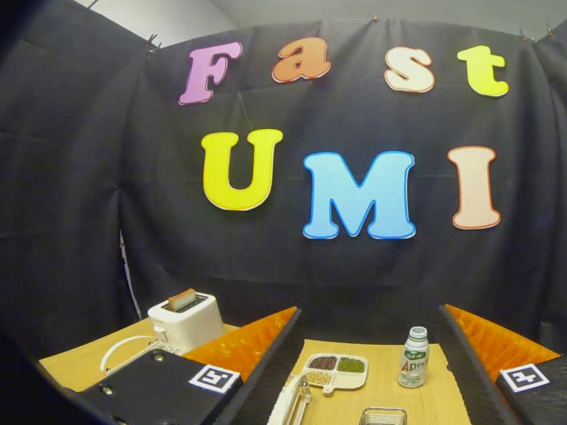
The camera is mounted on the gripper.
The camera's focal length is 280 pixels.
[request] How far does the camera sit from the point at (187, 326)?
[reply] Close to 24.5 in.
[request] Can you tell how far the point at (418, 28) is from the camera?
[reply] The depth is 29.8 in.
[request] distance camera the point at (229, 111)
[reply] 37.8 in, roughly.
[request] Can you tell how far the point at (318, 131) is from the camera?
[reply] It's 33.9 in away.
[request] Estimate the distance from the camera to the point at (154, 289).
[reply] Roughly 40.9 in.
